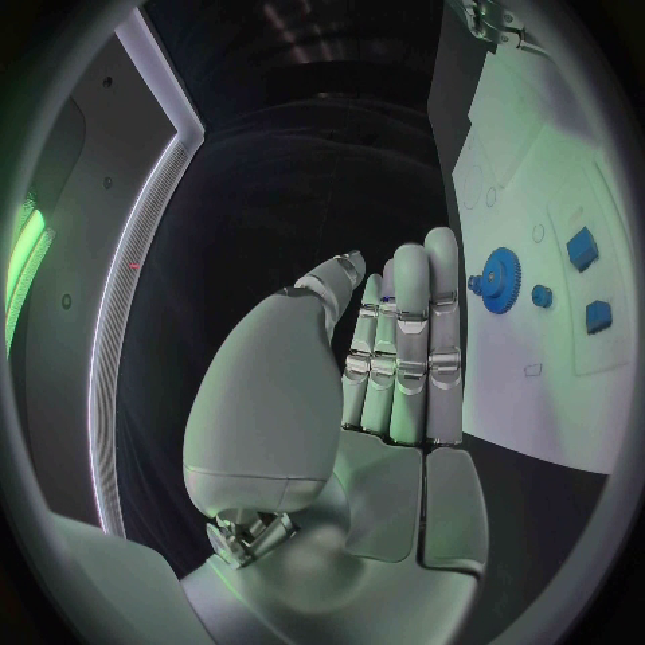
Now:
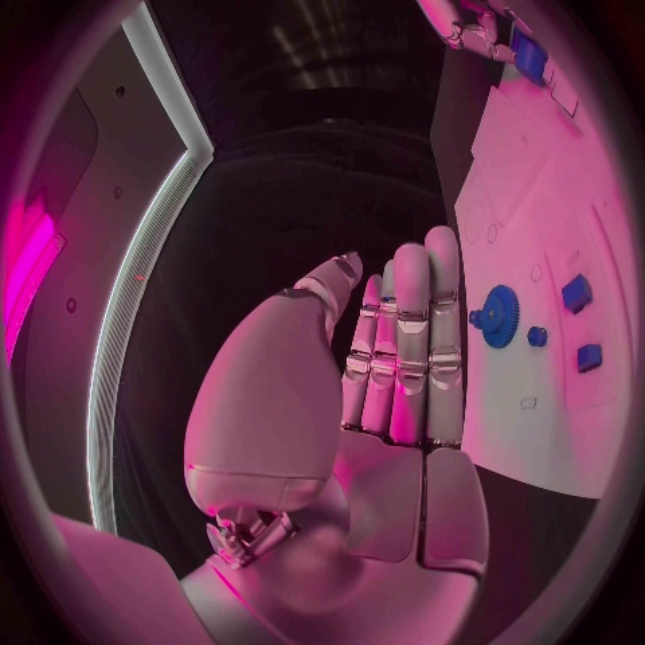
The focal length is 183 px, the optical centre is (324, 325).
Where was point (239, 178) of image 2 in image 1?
[231, 156]
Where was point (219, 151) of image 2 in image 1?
[210, 131]
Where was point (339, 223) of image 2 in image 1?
[334, 196]
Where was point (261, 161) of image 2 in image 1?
[253, 139]
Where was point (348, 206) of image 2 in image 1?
[343, 178]
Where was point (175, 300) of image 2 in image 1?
[170, 284]
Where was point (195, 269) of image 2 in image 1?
[189, 251]
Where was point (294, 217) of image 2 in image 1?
[288, 191]
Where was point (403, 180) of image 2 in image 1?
[400, 152]
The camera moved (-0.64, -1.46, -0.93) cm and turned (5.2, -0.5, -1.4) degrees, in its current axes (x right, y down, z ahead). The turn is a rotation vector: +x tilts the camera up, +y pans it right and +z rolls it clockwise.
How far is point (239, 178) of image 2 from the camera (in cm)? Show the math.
Match in image 1: (231, 156)
Lens distortion: too large to triangulate
Estimated depth ≈ 90.3 cm
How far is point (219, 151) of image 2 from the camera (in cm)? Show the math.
Match in image 1: (210, 131)
Lens distortion: too large to triangulate
Estimated depth ≈ 110.0 cm
